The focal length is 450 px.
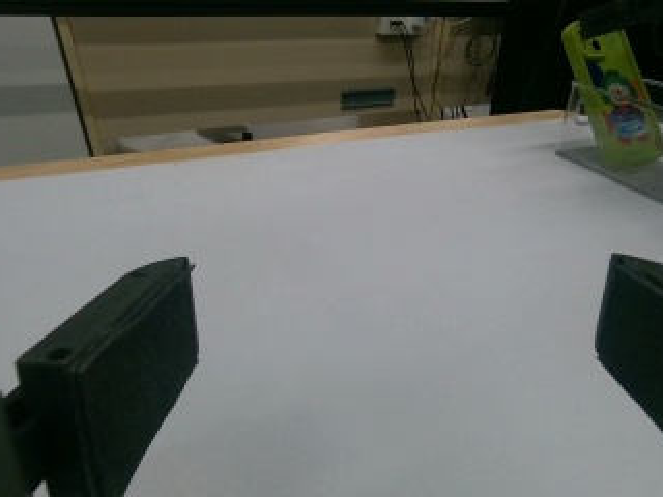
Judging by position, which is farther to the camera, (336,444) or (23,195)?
(23,195)

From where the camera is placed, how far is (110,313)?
7.3 cm

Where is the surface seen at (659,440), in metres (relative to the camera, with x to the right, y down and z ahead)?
(0.134, 0.078, 0.177)

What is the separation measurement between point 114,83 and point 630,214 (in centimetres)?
135.0

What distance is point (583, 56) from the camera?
424 mm

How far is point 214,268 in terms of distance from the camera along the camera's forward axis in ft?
0.909

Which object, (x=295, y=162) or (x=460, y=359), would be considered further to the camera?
(x=295, y=162)

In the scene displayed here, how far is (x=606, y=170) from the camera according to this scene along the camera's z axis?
0.414 meters

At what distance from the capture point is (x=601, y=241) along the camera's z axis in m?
0.312

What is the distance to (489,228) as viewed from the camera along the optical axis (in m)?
0.324

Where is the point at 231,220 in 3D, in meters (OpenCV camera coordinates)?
(-0.072, -0.020, 0.328)

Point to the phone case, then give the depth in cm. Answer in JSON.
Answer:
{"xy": [620, 98], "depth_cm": 39.4}

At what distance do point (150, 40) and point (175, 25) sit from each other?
80mm

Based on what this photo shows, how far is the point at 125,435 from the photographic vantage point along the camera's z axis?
0.231 ft

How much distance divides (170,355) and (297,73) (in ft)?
4.958

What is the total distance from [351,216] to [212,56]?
1.212 meters

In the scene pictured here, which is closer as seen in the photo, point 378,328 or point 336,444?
point 336,444

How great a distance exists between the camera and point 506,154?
0.461 m
